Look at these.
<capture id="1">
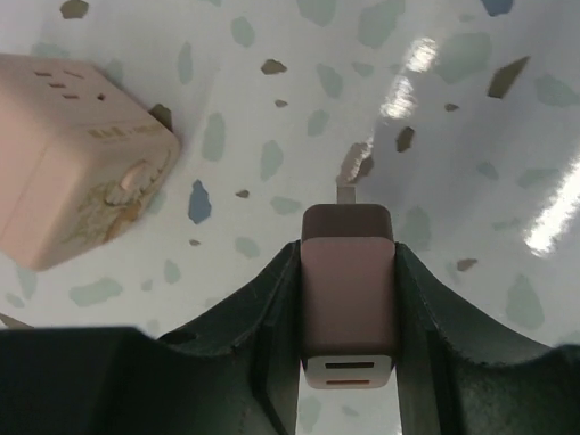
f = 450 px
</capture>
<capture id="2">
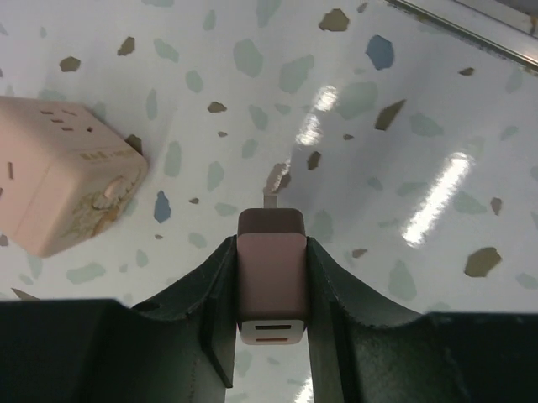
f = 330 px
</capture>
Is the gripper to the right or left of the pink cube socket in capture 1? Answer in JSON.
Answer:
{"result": "right"}
